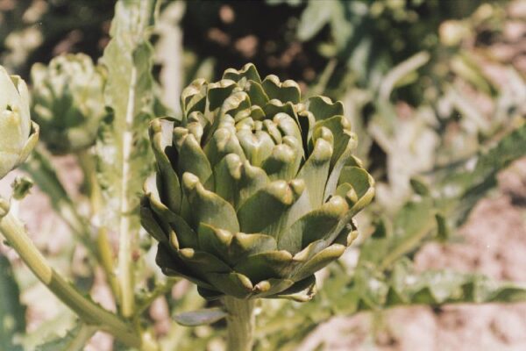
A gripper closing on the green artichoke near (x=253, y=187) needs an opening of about 0.102m.
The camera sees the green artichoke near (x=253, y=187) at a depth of 0.474m.
